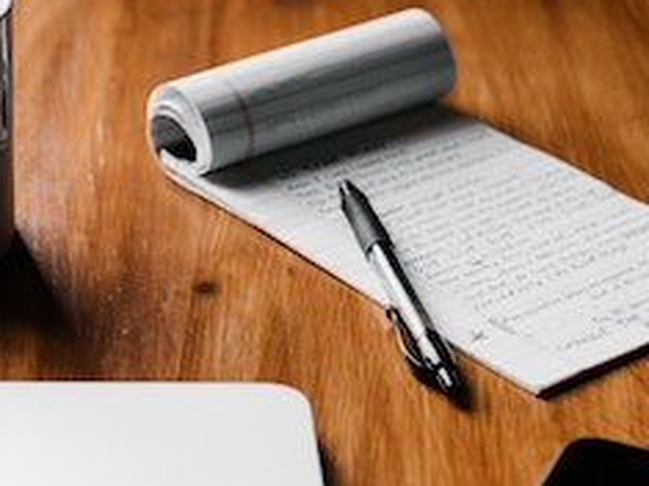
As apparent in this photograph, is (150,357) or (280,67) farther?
(280,67)

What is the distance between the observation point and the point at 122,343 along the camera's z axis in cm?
79

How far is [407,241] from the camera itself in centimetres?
87

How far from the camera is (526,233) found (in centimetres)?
89

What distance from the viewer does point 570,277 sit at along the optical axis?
846 millimetres

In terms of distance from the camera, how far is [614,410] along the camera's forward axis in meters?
0.76

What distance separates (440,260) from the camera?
855 mm

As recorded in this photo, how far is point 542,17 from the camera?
112 cm

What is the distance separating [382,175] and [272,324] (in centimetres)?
15

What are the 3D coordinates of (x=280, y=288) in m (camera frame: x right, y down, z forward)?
(-0.02, 0.02, 0.84)

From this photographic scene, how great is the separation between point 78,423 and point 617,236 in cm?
28

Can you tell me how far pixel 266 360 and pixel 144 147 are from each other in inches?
7.8

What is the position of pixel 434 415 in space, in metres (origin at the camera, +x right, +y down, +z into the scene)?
(0.04, 0.07, 0.76)

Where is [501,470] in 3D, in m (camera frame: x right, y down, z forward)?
(0.06, 0.08, 0.72)

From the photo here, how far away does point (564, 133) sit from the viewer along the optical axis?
3.25ft

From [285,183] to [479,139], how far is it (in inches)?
4.4

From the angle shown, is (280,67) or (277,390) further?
(280,67)

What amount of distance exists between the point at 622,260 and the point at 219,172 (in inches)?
7.6

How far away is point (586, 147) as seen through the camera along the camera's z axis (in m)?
0.98

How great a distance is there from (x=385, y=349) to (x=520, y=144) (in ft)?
0.70
